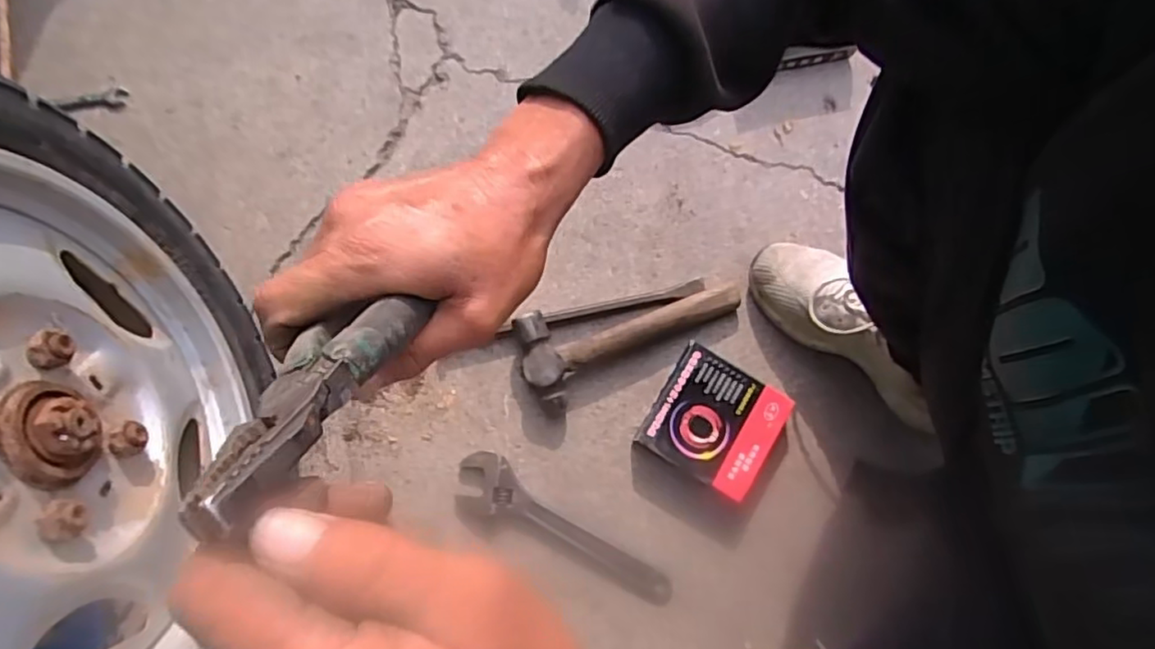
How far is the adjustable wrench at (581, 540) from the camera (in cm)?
65.0
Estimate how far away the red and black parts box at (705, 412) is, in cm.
67.1
